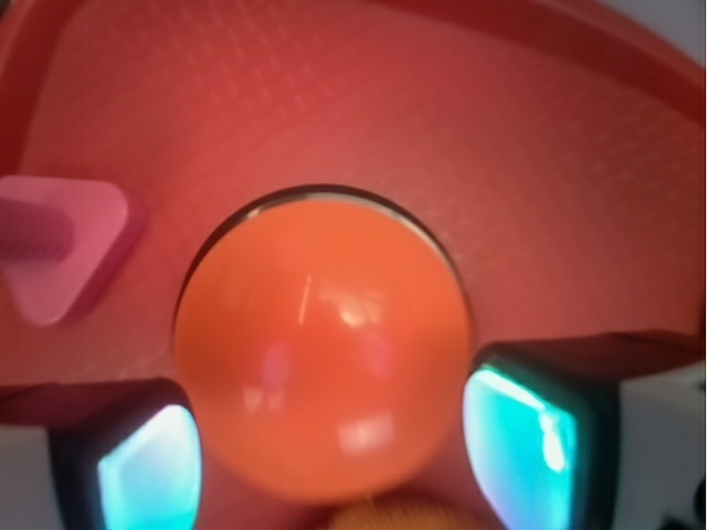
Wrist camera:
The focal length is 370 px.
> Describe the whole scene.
A shiny orange round object with a dark and silvery edge sits on a red textured surface, between two gripper fingers with bright bluish pads. A pink plastic piece with a ridged shaft lies to the left. Part of an orange textured item shows at the bottom edge.
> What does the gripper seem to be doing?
Reaching for or gripping a round object
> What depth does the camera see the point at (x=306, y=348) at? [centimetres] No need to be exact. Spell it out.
Eight centimetres
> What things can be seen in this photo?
Glossy orange round object, pink plastic piece, red textured surface, two gripper fingers, part of an orange textured item
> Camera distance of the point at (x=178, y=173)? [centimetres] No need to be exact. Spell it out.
Twelve centimetres
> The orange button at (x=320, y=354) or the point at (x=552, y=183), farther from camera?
The point at (x=552, y=183)
